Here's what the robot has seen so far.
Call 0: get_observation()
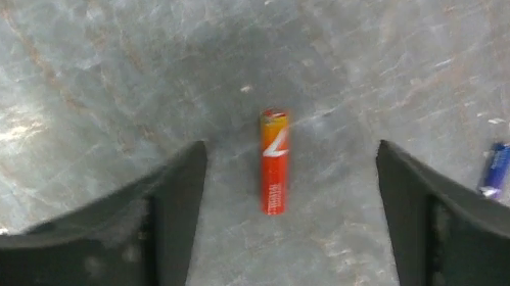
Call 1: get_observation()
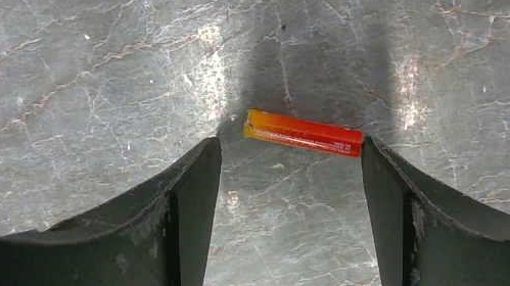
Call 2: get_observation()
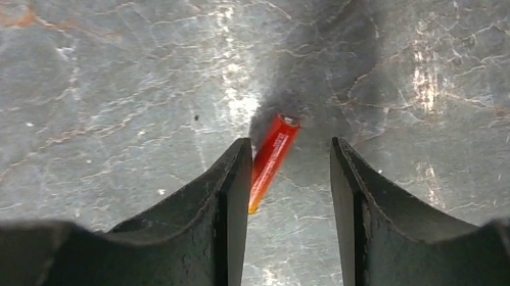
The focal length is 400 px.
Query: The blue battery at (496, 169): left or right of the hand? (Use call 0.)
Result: Right
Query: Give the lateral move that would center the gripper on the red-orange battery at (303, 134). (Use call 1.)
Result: Right: 0.5 centimeters
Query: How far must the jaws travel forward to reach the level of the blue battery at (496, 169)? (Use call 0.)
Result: 2.9 centimeters
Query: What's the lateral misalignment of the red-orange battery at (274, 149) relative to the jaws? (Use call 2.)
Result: Left: 0.6 centimeters
